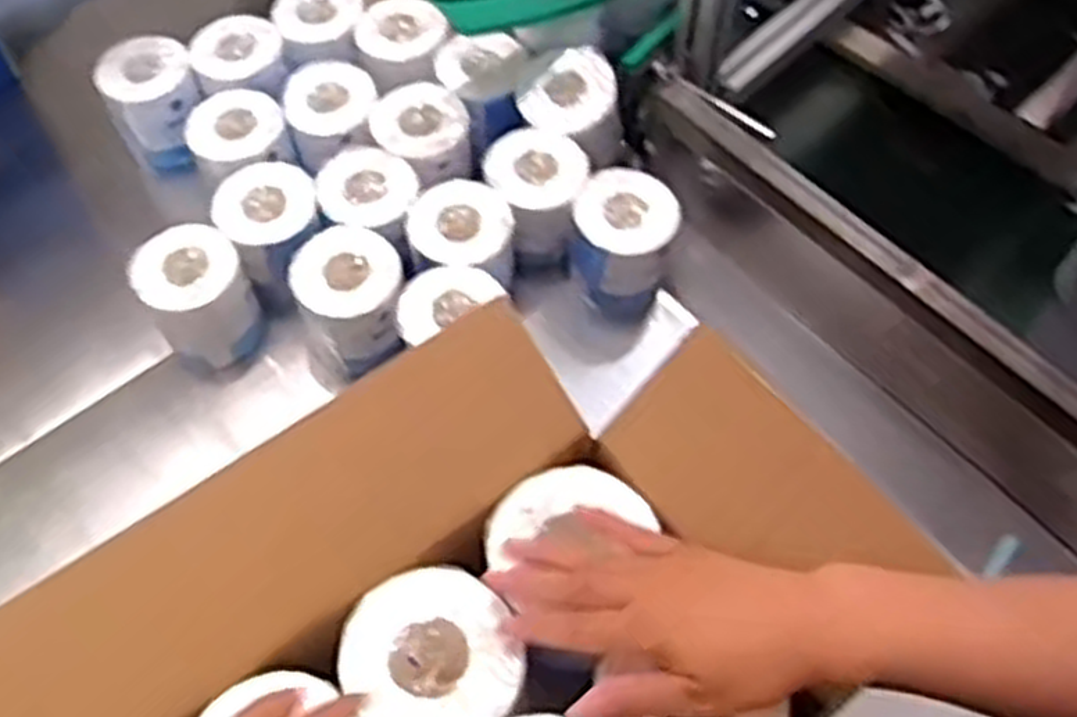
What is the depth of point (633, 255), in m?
1.011
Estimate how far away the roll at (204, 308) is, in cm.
102.4
